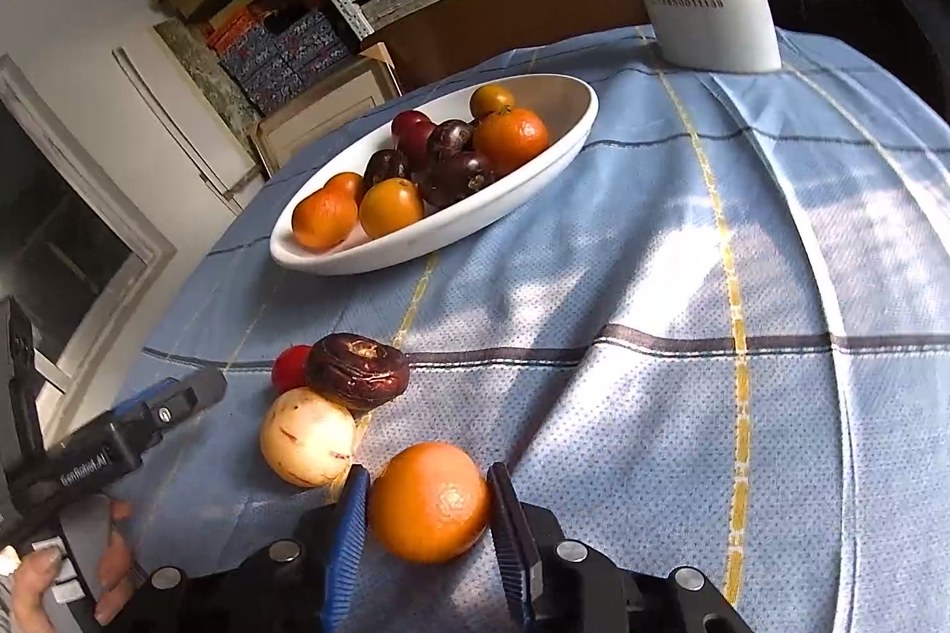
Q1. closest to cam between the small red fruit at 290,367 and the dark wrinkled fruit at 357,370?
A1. The dark wrinkled fruit is nearer.

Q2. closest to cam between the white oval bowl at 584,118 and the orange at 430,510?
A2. The orange is nearer.

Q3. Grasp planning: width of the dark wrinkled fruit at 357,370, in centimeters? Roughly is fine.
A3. Roughly 4 centimeters.

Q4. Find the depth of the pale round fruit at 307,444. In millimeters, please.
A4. 147 millimeters or so.

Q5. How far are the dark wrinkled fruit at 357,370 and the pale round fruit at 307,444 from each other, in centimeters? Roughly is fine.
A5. Approximately 3 centimeters.

